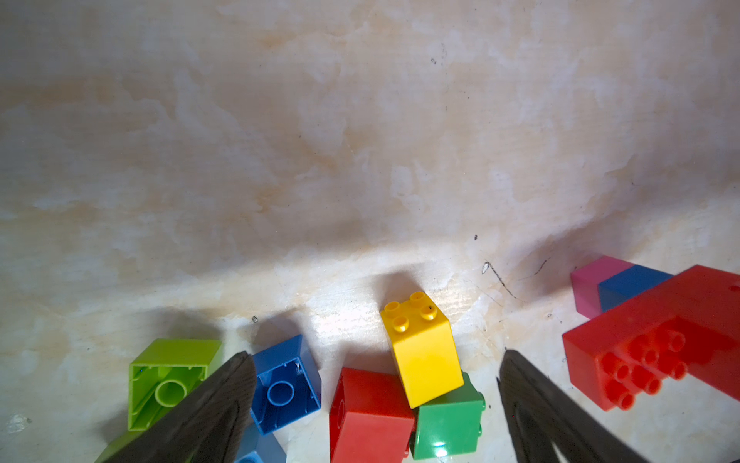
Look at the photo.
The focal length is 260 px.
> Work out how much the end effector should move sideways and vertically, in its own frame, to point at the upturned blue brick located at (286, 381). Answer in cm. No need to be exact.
4 centimetres to the left, 4 centimetres down
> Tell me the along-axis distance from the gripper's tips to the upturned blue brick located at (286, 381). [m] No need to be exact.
0.02 metres
